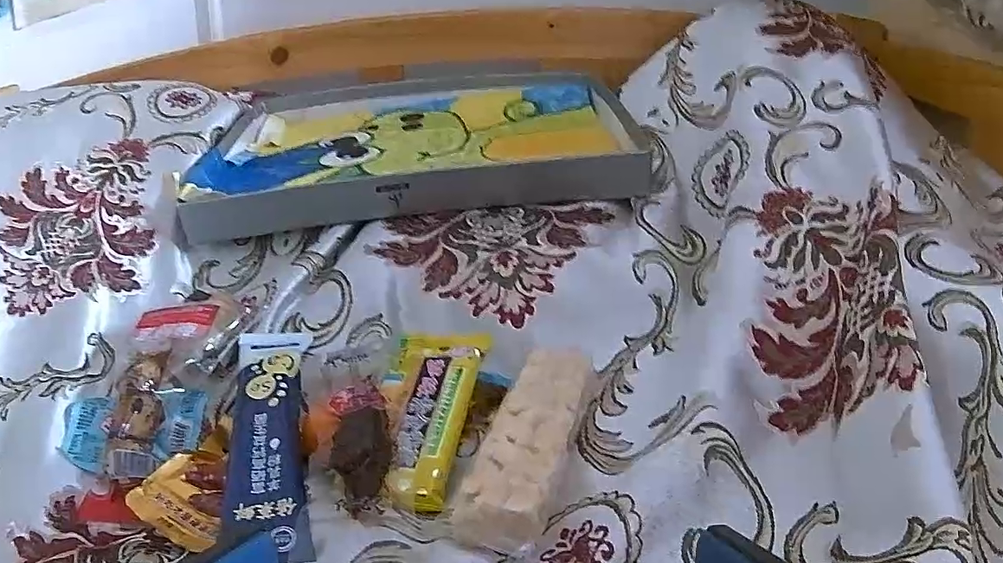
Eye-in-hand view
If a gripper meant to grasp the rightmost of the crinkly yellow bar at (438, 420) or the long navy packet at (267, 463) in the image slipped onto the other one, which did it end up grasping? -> the long navy packet
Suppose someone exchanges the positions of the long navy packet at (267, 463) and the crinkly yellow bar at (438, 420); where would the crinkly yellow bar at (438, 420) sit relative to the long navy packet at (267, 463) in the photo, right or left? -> left
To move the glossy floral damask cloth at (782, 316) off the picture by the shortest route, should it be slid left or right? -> right
